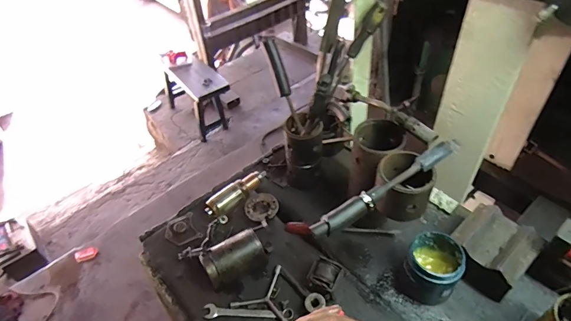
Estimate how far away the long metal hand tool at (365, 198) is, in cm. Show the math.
Opposite edges: (292, 234), (459, 146)
Real size across the view ~ 28.1 cm
Size in pixels = sqrt((459 - 292)**2 + (234 - 146)**2) = 189 px
Focal length ~ 370 px
Distance = focal length * real size / size in pixels = 370 * 28.1 / 189 = 55.0 cm
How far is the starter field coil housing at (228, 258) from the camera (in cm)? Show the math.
Opposite edges: (205, 272), (261, 243)
Real size across the view ~ 12.5 cm
Size in pixels = sqrt((261 - 205)**2 + (272 - 243)**2) = 63 px
Distance = focal length * real size / size in pixels = 370 * 12.5 / 63 = 73.4 cm
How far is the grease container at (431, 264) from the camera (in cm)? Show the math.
Opposite edges: (447, 234), (418, 302)
Real size across the view ~ 13.1 cm
Size in pixels = sqrt((447 - 418)**2 + (302 - 234)**2) = 74 px
Distance = focal length * real size / size in pixels = 370 * 13.1 / 74 = 65.5 cm
